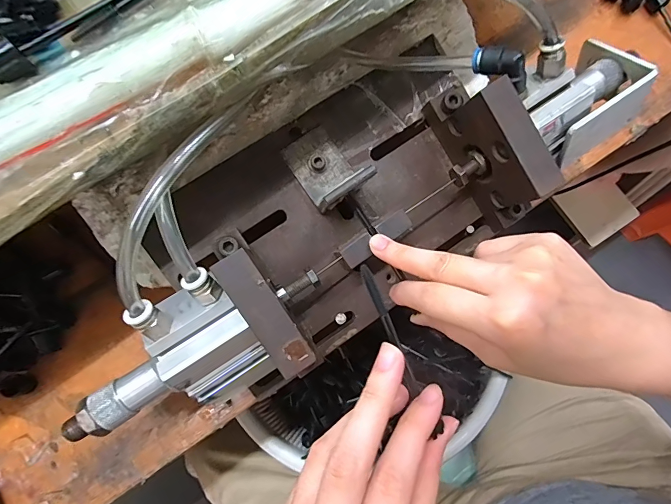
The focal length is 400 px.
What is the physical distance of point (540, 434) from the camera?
400mm

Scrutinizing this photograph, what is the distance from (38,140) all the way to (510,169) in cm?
23.6

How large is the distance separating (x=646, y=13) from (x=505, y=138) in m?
0.280

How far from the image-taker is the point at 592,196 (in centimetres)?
86.6

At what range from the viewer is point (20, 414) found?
29.2cm

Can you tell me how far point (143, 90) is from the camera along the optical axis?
0.184 meters

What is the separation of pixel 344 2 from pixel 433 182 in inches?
5.15

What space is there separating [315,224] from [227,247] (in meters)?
0.063

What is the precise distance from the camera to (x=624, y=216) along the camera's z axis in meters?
0.871

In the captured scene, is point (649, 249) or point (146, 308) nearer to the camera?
point (146, 308)

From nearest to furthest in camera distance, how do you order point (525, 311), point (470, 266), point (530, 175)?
point (525, 311)
point (470, 266)
point (530, 175)

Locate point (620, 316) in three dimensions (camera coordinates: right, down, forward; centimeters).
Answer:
(14.4, 3.3, 19.0)

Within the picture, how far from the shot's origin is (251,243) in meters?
0.272

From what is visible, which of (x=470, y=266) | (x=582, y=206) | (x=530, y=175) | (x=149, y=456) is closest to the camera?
(x=470, y=266)

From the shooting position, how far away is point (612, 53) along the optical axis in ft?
0.878

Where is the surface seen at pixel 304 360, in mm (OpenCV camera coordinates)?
(-15, 57, 206)

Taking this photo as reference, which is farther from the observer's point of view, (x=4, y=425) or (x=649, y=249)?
(x=649, y=249)

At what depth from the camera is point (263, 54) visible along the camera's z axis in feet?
0.645

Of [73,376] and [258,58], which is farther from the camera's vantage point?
[73,376]

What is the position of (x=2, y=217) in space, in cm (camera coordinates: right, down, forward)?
(-14.3, -1.4, 18.2)

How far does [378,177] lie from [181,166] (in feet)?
0.435

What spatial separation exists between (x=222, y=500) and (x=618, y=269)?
1.169 metres

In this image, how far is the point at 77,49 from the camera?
0.649 feet
